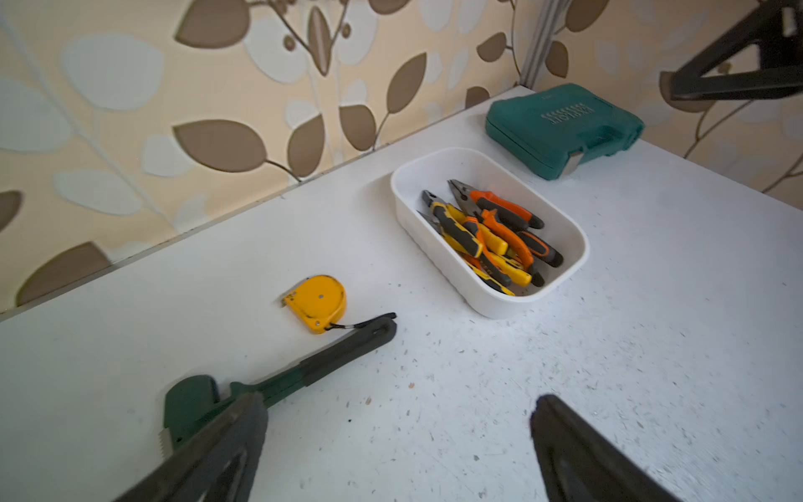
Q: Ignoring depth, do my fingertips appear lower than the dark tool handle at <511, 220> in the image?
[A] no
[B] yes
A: B
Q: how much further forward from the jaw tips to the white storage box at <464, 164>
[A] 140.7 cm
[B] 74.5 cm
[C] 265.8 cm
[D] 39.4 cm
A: D
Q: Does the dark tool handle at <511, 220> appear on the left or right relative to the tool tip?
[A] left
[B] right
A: B
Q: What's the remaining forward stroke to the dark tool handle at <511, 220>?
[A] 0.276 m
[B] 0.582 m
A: A
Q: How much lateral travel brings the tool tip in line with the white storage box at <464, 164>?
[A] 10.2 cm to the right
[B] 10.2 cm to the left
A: A
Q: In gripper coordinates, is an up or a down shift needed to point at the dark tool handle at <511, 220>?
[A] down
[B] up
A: A
